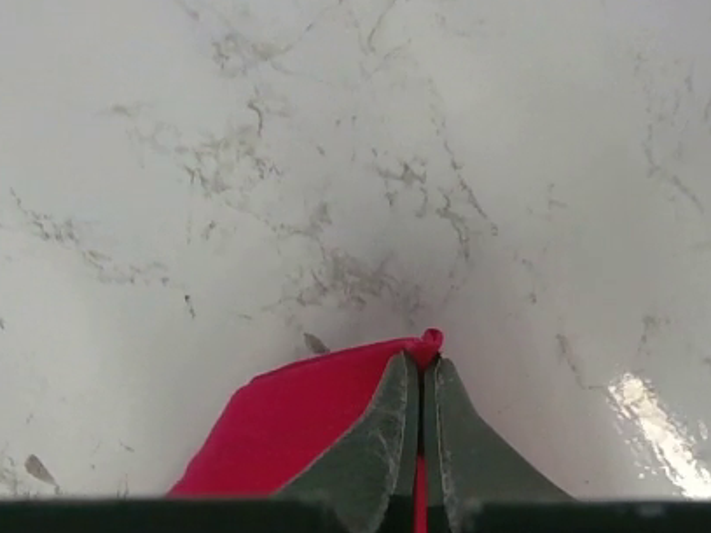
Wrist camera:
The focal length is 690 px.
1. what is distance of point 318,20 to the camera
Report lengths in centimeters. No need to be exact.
27 cm
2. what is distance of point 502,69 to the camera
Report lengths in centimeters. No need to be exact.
25 cm
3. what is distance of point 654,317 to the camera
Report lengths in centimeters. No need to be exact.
23 cm
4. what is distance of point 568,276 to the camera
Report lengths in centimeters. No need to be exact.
24 cm
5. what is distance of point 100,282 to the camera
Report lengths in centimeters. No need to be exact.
29 cm
